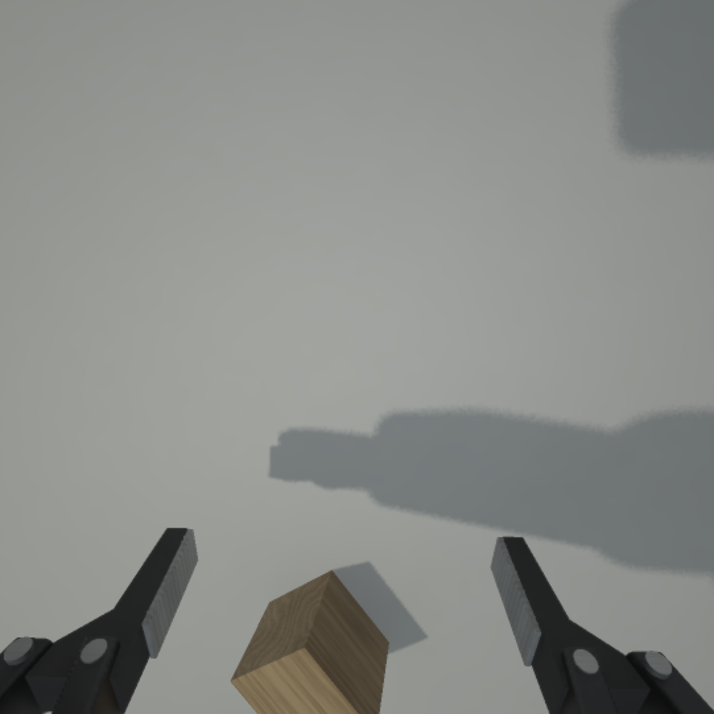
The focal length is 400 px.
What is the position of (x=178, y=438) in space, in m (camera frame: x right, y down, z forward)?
(-0.067, 0.031, 0.151)

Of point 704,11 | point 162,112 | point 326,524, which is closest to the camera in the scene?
point 704,11

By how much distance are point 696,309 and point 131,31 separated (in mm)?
179

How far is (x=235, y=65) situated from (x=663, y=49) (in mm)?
110

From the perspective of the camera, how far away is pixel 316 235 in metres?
0.12

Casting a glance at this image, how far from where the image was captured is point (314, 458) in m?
0.14

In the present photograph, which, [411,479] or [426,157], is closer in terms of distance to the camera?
[426,157]

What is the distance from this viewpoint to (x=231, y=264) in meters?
0.13

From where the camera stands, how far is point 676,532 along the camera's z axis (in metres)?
0.12

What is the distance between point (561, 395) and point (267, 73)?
12.6 centimetres

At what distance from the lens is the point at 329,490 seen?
0.14m

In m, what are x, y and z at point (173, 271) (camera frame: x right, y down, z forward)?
(-0.062, -0.029, 0.135)

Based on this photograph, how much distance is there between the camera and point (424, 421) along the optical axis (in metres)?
0.13

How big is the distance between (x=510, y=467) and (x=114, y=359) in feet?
0.47

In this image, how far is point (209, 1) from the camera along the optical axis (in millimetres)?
113

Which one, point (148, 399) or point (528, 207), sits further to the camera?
point (148, 399)

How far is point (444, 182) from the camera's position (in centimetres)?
11.2
